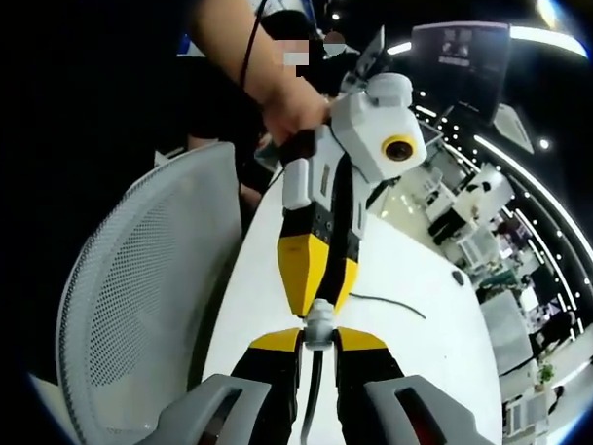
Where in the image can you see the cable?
[314,396]

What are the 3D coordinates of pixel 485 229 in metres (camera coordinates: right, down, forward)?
(2.581, 0.065, 1.946)

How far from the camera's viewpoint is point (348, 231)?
15.2cm

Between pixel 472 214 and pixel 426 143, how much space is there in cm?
304.9

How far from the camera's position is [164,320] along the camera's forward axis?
203 millimetres

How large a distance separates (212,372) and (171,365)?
58mm

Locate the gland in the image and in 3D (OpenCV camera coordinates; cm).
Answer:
[321,323], at (1.4, 5.9, 10.9)

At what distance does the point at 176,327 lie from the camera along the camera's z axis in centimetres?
22.2

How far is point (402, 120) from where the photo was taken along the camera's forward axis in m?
0.117

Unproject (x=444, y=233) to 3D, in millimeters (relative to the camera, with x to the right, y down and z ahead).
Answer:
(2534, 164, 2886)

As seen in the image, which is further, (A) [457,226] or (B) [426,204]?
(B) [426,204]

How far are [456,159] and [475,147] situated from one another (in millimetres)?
758

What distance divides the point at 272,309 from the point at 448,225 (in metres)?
3.624

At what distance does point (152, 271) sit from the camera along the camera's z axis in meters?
0.194

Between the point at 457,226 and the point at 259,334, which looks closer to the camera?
the point at 259,334

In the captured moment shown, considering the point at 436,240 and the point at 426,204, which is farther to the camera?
the point at 426,204

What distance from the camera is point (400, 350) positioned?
352mm

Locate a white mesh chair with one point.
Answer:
[144, 280]

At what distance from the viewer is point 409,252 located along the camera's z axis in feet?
2.212

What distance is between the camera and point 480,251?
1.964m
